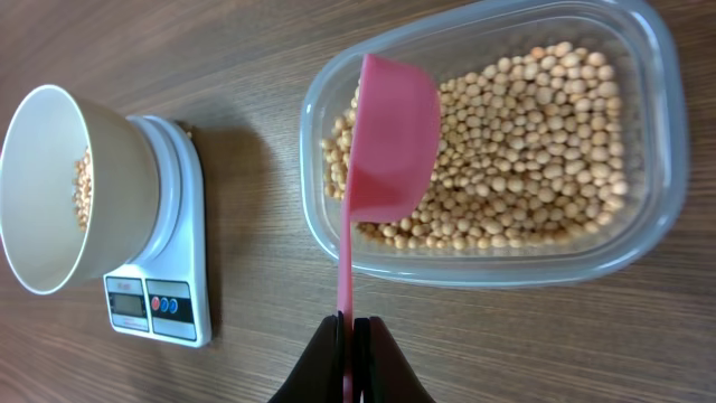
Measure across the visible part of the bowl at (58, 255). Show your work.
True size ≈ 13.7 cm
Edges: (79, 97), (79, 282)
Size in pixels = 282 - 97 = 185 px
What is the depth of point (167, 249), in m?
0.33
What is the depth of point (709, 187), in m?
0.17
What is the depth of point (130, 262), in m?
0.32
